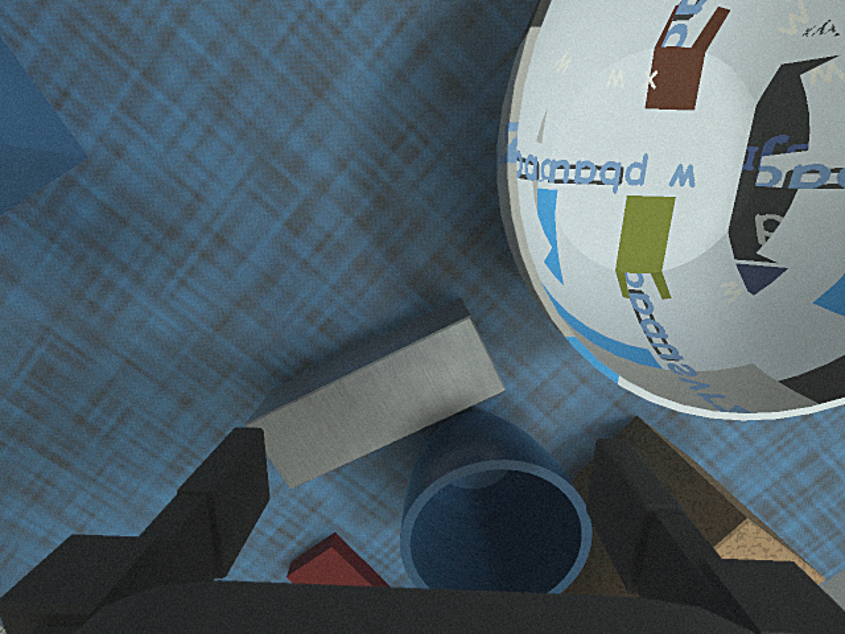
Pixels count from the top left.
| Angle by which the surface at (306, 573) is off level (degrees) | 1 degree |
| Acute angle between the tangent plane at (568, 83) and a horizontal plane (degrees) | 46 degrees |
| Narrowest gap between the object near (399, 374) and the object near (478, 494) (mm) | 8 millimetres |
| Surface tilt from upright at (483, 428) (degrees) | 10 degrees |
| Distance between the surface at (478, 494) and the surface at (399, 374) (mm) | 98 millimetres |
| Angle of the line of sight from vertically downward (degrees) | 15 degrees |
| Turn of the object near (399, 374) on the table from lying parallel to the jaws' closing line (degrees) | 28 degrees |
